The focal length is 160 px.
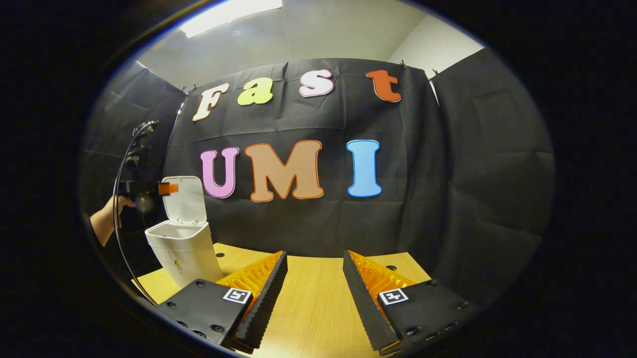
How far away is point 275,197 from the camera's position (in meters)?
0.763

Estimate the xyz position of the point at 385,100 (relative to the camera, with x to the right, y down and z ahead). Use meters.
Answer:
(0.365, -0.536, 0.642)

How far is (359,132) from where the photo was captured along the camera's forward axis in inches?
26.79

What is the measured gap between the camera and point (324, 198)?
0.735 m

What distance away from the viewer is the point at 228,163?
0.771 meters

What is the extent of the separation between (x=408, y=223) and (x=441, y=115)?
703mm

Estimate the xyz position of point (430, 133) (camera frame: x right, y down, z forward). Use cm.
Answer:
(59.1, -34.9, 61.8)

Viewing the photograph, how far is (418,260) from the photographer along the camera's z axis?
70.6 centimetres

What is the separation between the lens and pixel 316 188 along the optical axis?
0.732 meters

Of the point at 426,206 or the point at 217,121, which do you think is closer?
the point at 426,206

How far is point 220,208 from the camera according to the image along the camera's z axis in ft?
2.651

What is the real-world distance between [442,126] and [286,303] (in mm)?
1147

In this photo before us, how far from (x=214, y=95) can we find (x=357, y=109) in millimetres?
965

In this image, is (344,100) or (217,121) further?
(217,121)

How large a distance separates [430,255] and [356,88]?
1.096 metres

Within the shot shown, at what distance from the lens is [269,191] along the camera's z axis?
0.762 m

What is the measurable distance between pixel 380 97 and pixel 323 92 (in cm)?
29.4

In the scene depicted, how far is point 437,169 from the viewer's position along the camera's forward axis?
63.3 centimetres

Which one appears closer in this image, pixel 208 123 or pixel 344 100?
pixel 344 100

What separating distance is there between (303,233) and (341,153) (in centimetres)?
46.2

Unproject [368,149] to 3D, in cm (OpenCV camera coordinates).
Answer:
(24.7, -23.0, 68.2)
